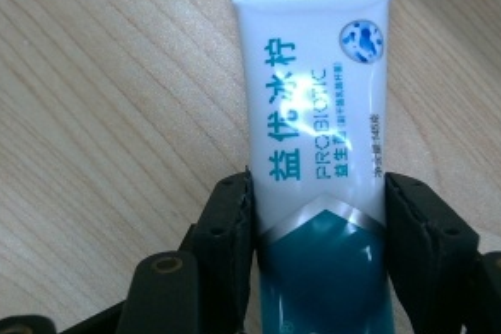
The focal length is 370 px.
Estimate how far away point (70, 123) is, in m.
0.111
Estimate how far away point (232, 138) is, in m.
0.111
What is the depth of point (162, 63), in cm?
11.2
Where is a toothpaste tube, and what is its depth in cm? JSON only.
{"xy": [314, 21], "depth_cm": 8.5}
